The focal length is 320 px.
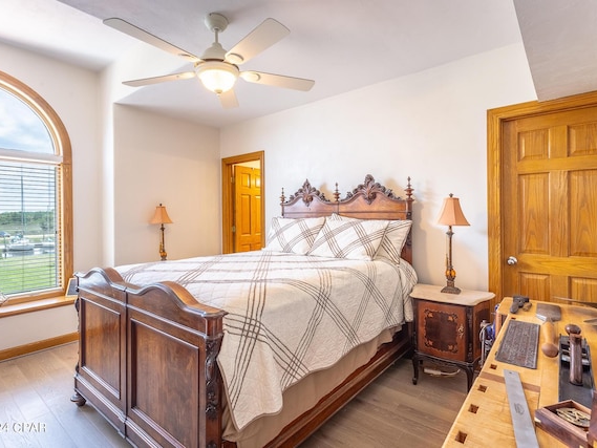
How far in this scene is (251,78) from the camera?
234 cm

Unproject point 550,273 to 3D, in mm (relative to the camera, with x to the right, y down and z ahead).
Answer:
(1996, 390, 2481)

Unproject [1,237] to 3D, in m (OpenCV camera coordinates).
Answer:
(-3.03, 0.14, 3.34)

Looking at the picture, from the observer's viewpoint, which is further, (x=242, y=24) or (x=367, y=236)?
(x=367, y=236)

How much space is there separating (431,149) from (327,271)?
1.64 metres

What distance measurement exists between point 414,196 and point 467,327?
127cm

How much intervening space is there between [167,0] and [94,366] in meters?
2.41

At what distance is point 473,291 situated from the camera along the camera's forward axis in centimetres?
266

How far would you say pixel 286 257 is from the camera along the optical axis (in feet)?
9.55

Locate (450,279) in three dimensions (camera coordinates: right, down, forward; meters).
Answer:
(1.28, 0.47, 2.65)

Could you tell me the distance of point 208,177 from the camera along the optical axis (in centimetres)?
477

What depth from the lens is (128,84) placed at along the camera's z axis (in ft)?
7.90

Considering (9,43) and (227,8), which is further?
(9,43)

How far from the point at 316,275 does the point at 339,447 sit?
0.99 meters

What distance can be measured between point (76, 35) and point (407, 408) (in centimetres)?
431

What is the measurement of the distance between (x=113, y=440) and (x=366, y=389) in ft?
5.60

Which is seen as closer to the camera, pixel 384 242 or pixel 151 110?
pixel 384 242

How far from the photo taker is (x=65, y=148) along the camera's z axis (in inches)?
145

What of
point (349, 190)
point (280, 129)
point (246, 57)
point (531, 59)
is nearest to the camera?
point (531, 59)

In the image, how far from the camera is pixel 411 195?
3.02m

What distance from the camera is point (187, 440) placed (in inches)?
57.3

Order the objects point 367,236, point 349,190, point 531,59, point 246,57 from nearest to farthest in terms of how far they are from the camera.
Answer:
point 531,59 → point 246,57 → point 367,236 → point 349,190

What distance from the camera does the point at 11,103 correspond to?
3384 mm
